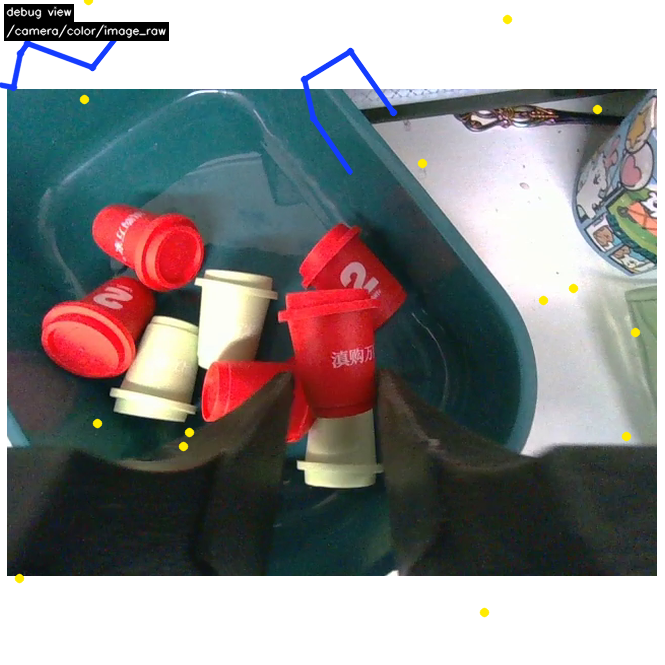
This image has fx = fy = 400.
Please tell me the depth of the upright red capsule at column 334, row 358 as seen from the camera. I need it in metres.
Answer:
0.138 metres
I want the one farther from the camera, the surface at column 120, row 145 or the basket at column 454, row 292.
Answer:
the surface at column 120, row 145
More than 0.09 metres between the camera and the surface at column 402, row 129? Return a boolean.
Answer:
true
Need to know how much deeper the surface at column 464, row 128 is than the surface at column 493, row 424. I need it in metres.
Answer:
0.068 metres
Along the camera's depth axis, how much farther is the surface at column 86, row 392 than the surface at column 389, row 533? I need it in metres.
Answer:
0.035 metres
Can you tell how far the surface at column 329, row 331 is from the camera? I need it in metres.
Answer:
0.137 metres
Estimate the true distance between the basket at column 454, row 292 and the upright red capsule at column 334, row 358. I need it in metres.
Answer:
0.054 metres
